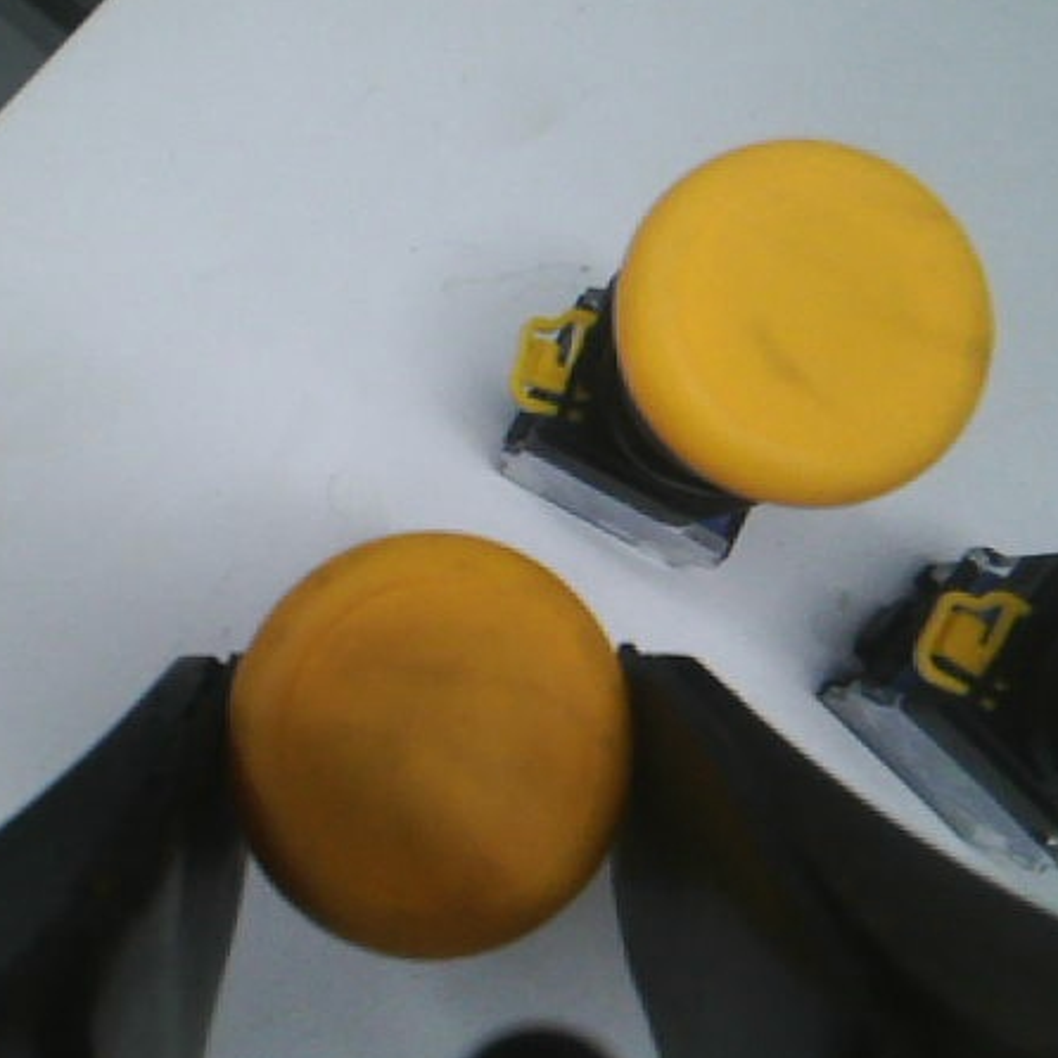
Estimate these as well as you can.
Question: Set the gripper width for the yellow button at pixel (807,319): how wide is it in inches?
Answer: 1.5

